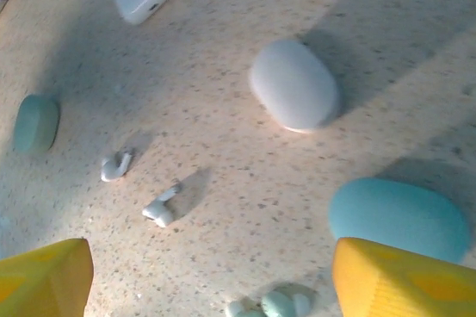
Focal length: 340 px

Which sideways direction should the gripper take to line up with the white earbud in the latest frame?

left

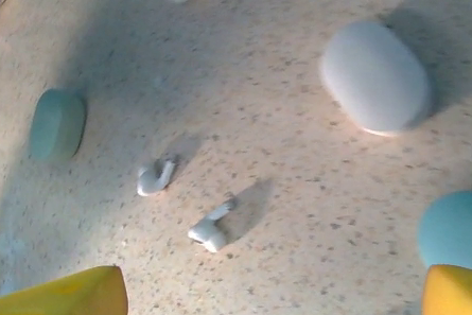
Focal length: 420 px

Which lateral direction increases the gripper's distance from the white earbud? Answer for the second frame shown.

right

